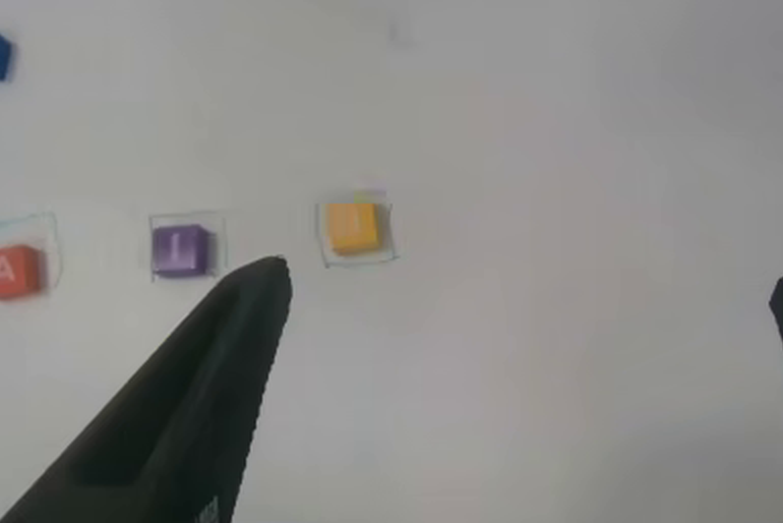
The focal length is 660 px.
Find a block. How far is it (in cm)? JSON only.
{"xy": [7, 265], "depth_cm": 41.6}
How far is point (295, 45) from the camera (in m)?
0.450
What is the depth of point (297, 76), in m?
0.446
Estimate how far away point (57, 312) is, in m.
0.425
